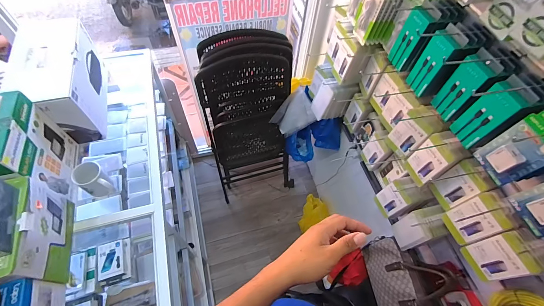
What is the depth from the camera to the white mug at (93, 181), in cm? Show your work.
Edge pixels: (81, 163), (107, 196)
Physical span across the view ≈ 13.3 cm
Apparent span = √((107 − 81)² + (196 − 163)²) = 42 px
Focal length ≈ 260 px
Depth = focal length × physical span ÷ apparent span = 260 × 13.3 ÷ 42 = 82.3 cm
